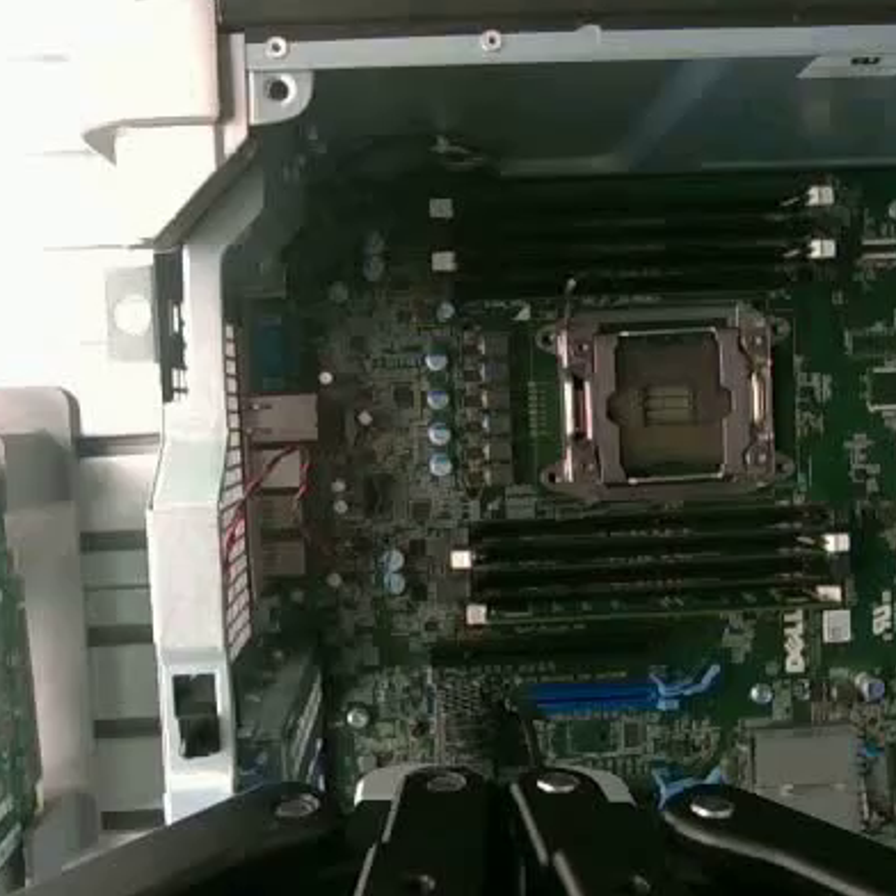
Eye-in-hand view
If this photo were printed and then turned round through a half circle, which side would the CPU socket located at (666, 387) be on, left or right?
left

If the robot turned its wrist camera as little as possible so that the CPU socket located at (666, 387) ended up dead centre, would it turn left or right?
right

